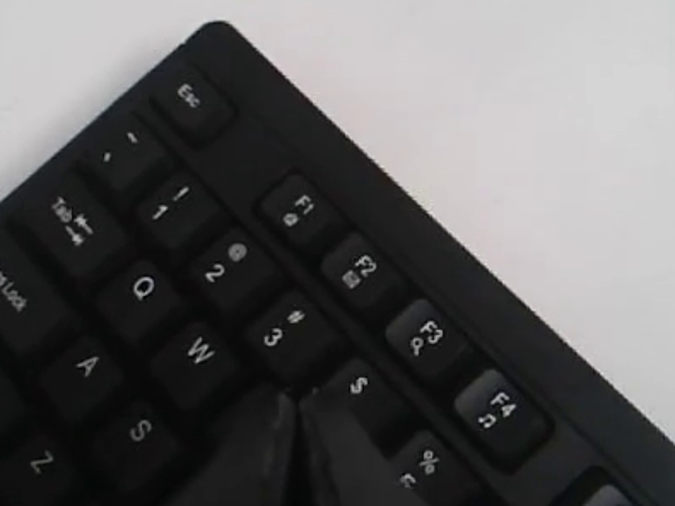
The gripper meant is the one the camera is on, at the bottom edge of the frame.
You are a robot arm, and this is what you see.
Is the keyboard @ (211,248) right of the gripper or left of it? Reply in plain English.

The side of the gripper that the keyboard @ (211,248) is on is the left.

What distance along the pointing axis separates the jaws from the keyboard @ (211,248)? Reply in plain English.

Ignoring sideways offset, the keyboard @ (211,248) is ahead of the fingertips along the approach axis by 2.7 inches.

